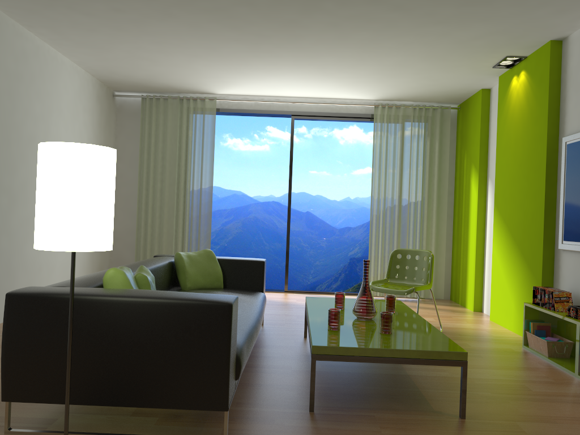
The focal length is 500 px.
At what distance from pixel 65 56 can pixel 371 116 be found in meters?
3.81

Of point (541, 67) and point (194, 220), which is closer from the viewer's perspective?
point (541, 67)

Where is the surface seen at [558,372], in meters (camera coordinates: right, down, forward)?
(1.88, 1.09, 3.51)

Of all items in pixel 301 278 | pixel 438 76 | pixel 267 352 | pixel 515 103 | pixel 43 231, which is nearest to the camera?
pixel 43 231

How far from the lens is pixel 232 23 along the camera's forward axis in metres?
4.25

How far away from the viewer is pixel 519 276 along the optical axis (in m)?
4.75

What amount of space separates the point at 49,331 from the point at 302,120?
1136 centimetres

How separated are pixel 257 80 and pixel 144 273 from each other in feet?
11.4

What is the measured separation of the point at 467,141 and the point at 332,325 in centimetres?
424

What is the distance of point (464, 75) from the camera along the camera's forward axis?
5427mm

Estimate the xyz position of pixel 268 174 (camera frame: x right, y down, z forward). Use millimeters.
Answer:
(-565, -1108, 13011)

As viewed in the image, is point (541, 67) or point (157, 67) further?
point (157, 67)

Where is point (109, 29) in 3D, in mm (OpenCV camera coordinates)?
(-1613, -1683, 4490)

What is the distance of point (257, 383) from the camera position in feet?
9.97

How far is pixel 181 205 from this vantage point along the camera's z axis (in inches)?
265

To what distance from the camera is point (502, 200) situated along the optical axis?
5223 millimetres

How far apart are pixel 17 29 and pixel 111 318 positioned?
3.47m

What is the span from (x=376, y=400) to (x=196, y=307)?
126 cm

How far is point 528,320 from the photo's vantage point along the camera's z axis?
13.8 feet

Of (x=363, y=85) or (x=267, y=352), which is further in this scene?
(x=363, y=85)

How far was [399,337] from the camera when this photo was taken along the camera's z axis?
9.46 ft

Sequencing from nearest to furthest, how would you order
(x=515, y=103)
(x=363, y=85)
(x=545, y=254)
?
1. (x=545, y=254)
2. (x=515, y=103)
3. (x=363, y=85)

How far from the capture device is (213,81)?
6073 mm
